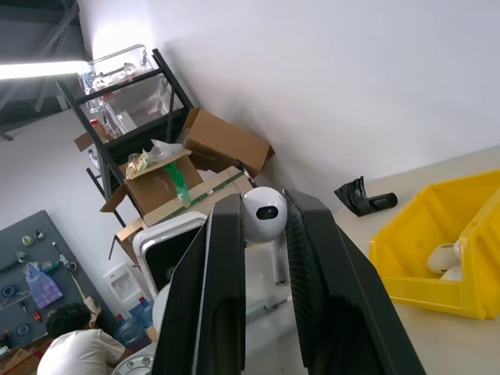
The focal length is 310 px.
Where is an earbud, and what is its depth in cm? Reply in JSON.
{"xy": [262, 215], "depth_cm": 9.6}
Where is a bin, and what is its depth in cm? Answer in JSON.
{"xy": [414, 250], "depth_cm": 40.0}
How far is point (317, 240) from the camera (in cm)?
6.9
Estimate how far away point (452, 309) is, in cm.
29.0
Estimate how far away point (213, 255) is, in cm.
6.6
